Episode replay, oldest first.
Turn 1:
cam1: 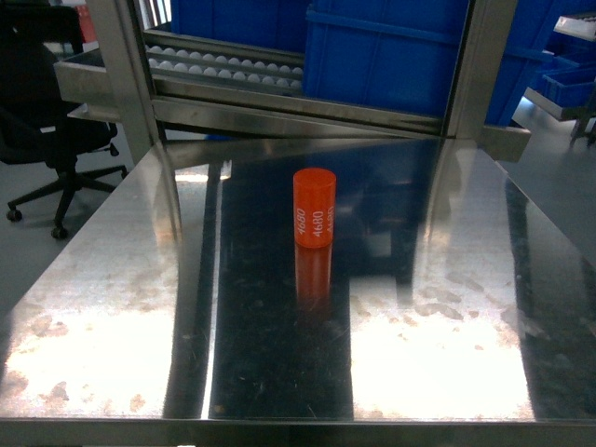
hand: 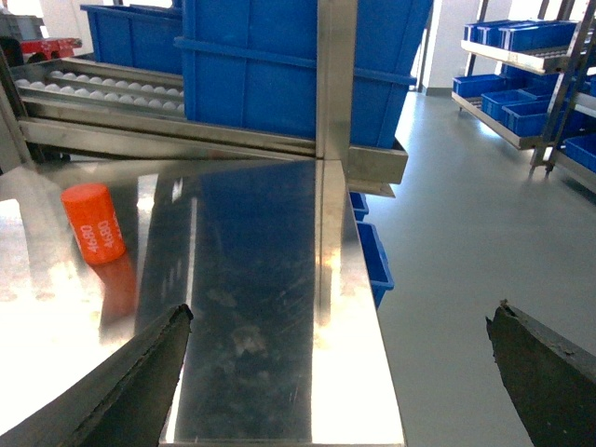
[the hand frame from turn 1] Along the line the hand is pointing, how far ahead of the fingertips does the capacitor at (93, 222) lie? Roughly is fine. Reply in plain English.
11 inches forward.
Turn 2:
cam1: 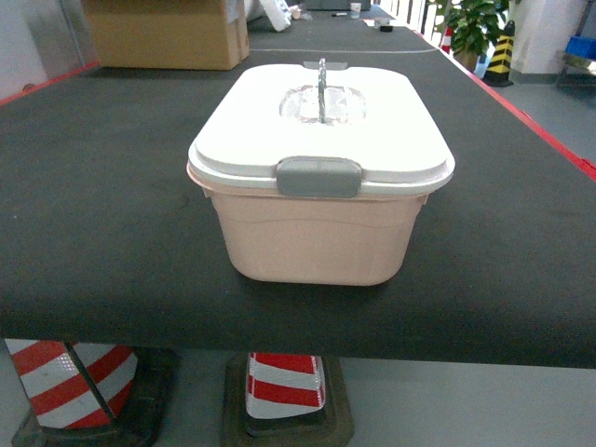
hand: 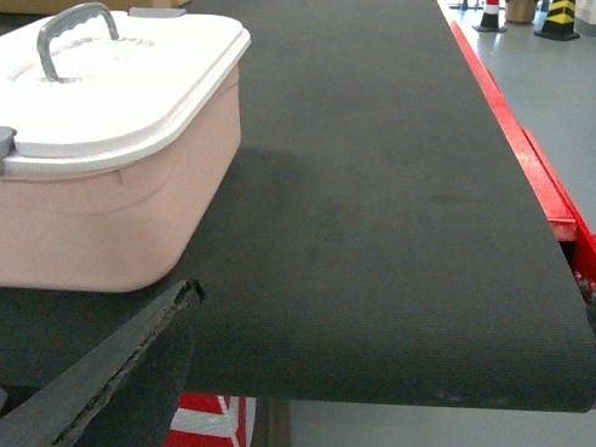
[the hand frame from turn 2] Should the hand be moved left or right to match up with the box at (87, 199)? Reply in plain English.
Left, as far as I can tell.
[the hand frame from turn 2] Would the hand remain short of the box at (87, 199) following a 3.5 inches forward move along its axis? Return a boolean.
true
